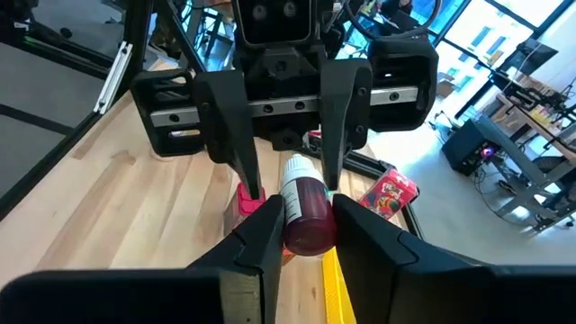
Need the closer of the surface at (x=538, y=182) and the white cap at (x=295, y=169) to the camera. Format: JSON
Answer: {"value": "white cap at (x=295, y=169)"}
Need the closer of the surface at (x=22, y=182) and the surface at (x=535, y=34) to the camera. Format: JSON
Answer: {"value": "surface at (x=22, y=182)"}
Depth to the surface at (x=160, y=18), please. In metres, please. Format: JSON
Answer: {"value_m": 0.56}
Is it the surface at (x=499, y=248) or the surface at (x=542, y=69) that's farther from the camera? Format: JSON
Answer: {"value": "surface at (x=542, y=69)"}
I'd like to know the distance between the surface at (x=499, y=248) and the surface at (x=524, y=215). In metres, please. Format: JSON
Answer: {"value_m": 0.84}
